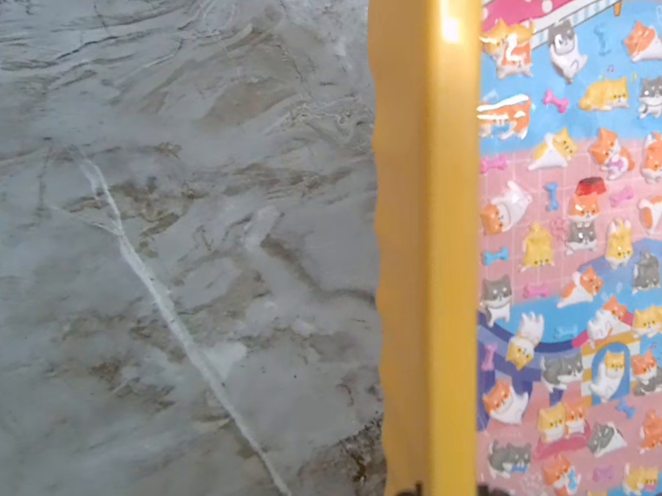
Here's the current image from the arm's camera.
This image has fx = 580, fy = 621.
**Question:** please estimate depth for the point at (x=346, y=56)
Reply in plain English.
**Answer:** The point at (x=346, y=56) is at a depth of 410 millimetres.

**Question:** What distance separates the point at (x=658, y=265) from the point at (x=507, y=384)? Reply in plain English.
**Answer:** The real-world distance between the point at (x=658, y=265) and the point at (x=507, y=384) is approximately 50 millimetres.

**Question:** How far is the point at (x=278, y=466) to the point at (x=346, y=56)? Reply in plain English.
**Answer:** The actual distance between the point at (x=278, y=466) and the point at (x=346, y=56) is close to 259 millimetres.

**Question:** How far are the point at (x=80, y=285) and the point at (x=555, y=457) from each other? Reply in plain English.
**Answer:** distance from the point at (x=80, y=285) to the point at (x=555, y=457) is roughly 233 millimetres

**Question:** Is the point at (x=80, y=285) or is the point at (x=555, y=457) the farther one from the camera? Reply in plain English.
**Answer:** Depth comparison of the point at (x=80, y=285) and the point at (x=555, y=457): the farther is the point at (x=80, y=285).

